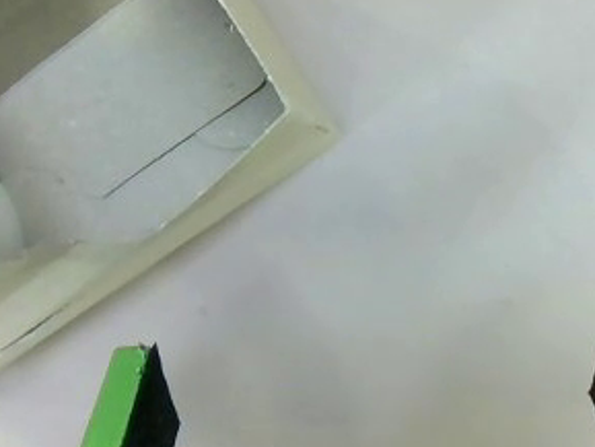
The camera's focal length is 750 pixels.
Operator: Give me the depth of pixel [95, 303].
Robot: 25.8 centimeters.
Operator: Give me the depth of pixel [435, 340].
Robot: 23.6 centimeters.
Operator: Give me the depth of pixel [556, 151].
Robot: 22.7 centimeters.
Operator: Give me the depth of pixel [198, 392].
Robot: 25.1 centimeters.
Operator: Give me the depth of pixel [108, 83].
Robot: 25.5 centimeters.
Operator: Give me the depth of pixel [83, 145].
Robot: 25.7 centimeters.
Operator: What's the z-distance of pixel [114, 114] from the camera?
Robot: 25.5 centimeters.
